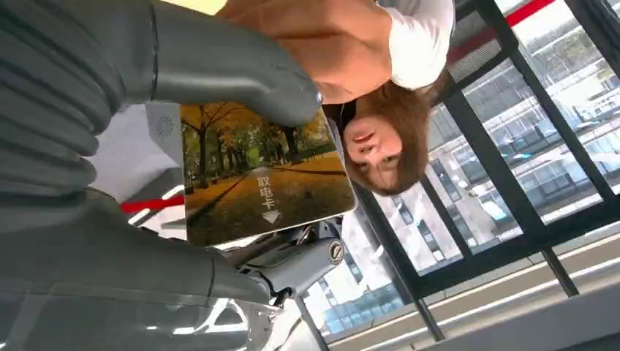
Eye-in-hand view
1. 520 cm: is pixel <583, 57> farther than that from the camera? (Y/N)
N
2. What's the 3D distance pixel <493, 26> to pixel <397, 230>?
255 cm
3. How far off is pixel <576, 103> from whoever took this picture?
264 cm
